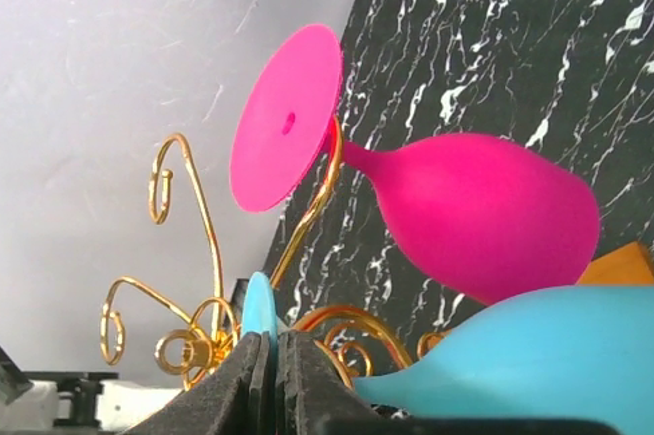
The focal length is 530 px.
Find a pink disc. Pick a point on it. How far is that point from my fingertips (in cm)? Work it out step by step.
Where the fingertips would meet: at (273, 340), depth ≈ 14.9 cm
Pink disc: at (282, 131), depth ≈ 20.9 cm
Ahead = object depth - fingertip depth = 20.9 - 14.9 = 6.0 cm
Right of the fingertips ≈ 0.0 cm
Down from the fingertips ≈ -7.6 cm
Total distance = √(ahead² + right² + down²) = √(6.0² + 0.0² + (-7.6)²) = 9.7 cm
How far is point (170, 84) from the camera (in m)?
0.71
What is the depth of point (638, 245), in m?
0.38
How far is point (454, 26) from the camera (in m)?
0.58
